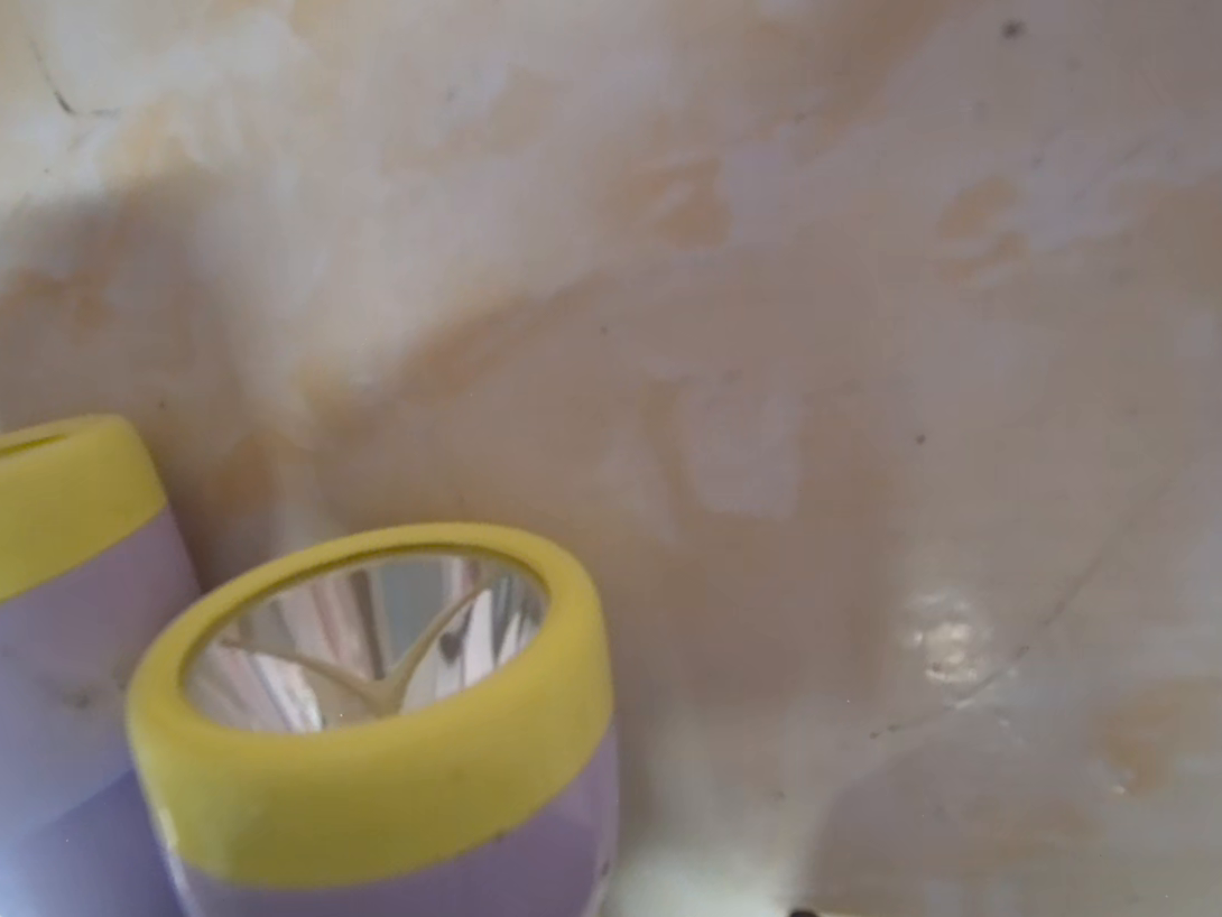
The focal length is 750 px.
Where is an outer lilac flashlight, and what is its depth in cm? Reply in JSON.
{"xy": [407, 821], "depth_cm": 5.9}
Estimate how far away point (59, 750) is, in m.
0.076
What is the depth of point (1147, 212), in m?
0.072
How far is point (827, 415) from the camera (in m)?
0.084
